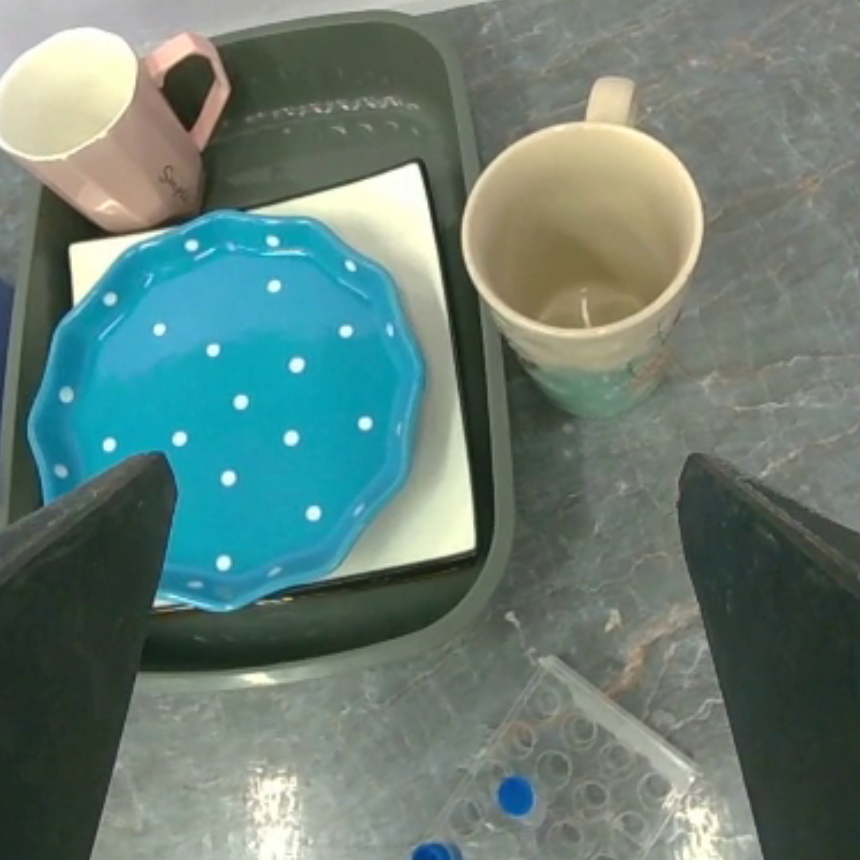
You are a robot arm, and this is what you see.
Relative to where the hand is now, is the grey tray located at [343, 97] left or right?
left
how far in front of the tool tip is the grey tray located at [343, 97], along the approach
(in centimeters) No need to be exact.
39 cm
